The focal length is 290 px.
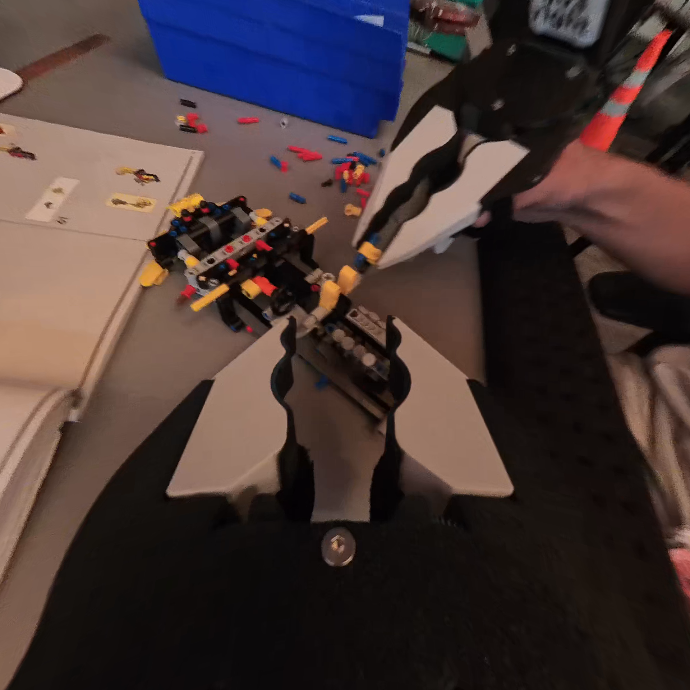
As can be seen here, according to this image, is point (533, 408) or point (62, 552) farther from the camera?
point (533, 408)

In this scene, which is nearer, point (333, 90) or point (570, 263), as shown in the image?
point (570, 263)

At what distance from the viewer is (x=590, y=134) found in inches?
61.69

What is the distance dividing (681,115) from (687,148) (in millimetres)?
2327

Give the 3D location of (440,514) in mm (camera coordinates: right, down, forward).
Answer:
(22, 39, 66)

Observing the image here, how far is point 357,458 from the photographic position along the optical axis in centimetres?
18.1

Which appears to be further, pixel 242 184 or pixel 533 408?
pixel 242 184

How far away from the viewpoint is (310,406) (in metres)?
0.191

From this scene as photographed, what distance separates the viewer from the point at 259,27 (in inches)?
11.73

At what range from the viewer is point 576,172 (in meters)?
0.204

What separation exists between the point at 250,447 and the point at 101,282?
21.0 cm

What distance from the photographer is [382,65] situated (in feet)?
1.010

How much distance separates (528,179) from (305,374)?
0.576ft

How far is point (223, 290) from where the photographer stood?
18.1cm

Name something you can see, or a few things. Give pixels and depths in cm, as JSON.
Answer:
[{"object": "blue bin", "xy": [284, 56], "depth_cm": 31.6}, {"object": "open instruction book", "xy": [67, 268], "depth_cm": 20.4}, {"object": "lego model", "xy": [242, 268], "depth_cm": 18.9}, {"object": "grey worktop", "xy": [149, 354], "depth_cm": 18.8}]

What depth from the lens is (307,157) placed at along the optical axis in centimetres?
32.2

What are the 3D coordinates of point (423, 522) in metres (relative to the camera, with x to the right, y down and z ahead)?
(0.015, 0.034, 0.056)

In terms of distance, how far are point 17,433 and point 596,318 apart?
1.748 feet
